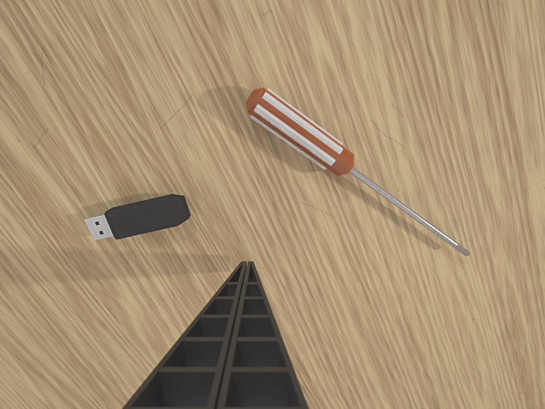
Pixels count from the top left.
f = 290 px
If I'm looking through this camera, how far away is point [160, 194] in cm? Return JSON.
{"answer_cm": 15.1}
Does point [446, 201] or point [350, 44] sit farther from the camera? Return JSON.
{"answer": "point [446, 201]"}
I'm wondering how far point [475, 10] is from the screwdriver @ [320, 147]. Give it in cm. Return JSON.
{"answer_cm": 9.2}
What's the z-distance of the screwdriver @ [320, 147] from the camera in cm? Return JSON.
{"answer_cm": 13.3}
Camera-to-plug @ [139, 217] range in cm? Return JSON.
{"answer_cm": 14.6}
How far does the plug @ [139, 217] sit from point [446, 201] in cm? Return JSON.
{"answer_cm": 16.1}
